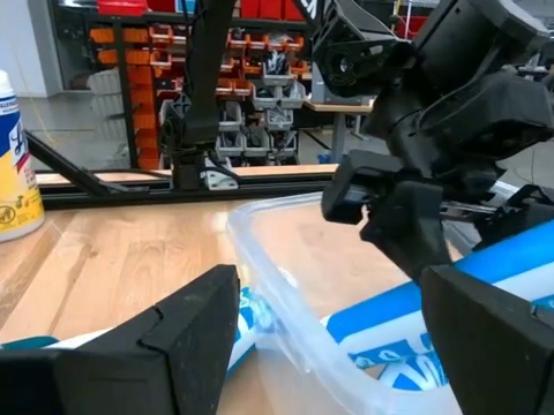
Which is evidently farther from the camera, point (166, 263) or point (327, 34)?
point (166, 263)

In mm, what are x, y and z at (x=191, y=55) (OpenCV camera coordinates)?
(-119, -211, 527)

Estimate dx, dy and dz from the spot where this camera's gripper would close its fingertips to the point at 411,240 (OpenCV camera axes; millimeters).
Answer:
(68, 1, 120)

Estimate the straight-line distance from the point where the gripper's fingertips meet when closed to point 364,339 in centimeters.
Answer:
15.0

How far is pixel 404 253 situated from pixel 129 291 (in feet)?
1.020

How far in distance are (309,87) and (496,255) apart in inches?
90.56

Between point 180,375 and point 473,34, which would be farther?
point 473,34

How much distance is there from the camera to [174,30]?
2.161 metres

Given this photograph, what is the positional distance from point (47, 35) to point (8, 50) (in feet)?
1.527

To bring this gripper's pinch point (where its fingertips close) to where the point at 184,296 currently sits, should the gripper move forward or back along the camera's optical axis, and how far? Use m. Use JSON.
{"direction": "back", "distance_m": 0.029}

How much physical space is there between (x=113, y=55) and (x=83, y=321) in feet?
8.264

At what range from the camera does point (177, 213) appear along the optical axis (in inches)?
23.90

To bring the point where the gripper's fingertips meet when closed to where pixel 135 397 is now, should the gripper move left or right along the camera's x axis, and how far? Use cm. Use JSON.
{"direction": "left", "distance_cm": 3.5}

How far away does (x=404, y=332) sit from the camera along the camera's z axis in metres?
0.225

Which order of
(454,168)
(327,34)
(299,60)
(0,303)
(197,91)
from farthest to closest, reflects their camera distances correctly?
(299,60) → (197,91) → (0,303) → (327,34) → (454,168)

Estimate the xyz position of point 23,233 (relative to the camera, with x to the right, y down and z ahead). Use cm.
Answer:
(-34.4, 3.5, 52.3)

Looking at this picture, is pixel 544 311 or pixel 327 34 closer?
pixel 544 311

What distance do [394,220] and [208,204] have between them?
1.466 ft

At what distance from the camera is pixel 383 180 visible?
9.13 inches

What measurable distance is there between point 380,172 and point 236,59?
7.026 feet

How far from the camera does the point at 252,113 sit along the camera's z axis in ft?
7.761

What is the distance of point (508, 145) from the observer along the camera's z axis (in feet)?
0.777

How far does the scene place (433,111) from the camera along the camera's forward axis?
10.16 inches

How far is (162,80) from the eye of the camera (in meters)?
2.357

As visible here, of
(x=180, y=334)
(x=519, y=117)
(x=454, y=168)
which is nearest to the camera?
(x=180, y=334)

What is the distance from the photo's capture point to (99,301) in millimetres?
401

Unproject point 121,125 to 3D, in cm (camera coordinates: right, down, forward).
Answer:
(-113.6, -60.6, 280.5)
